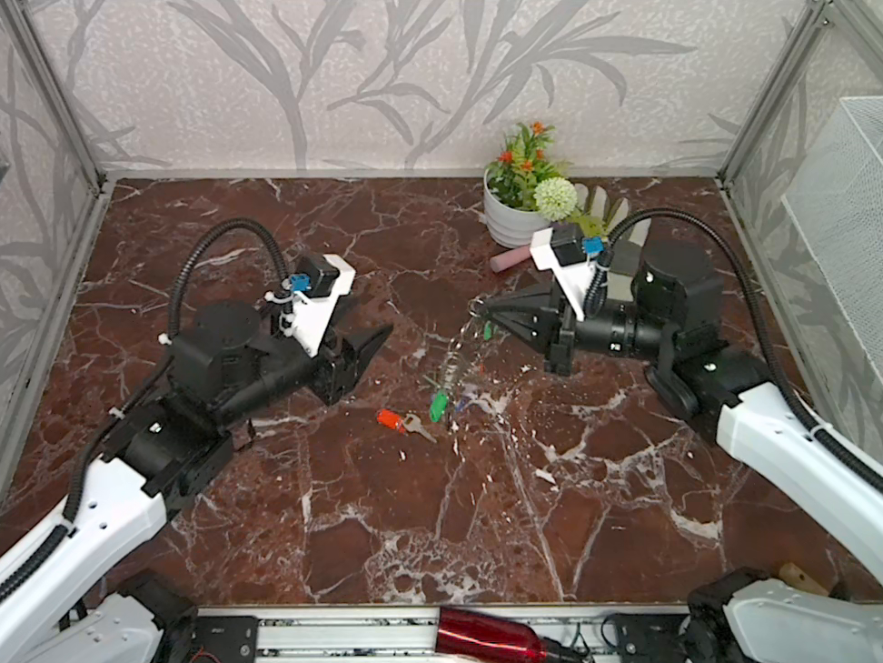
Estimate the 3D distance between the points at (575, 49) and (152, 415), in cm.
86.2
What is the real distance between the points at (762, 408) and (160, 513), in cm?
49.2
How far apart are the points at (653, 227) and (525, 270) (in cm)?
24.5
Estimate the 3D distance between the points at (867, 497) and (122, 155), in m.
1.190
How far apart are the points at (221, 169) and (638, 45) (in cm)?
77.2
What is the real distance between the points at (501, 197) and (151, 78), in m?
0.619
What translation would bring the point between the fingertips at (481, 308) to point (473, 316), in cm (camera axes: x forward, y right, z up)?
1.0, -0.8, -0.9
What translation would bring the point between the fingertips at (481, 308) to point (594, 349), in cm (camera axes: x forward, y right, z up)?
-5.1, 10.5, -3.5
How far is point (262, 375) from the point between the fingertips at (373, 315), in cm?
15.3
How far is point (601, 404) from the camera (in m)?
0.951
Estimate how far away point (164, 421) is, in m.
0.557
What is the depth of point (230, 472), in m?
0.889
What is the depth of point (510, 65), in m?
1.114
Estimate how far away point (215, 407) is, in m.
0.551
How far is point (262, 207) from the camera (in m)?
1.203
